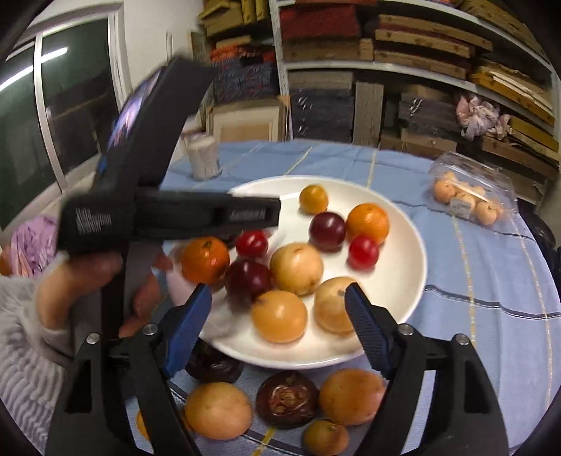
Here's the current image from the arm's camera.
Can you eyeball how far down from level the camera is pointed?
38°.
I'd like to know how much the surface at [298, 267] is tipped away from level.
33°.
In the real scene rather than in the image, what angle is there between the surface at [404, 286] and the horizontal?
49°.
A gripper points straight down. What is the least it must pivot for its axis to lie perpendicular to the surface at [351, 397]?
12°.
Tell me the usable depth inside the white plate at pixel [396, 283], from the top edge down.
0.032 m.
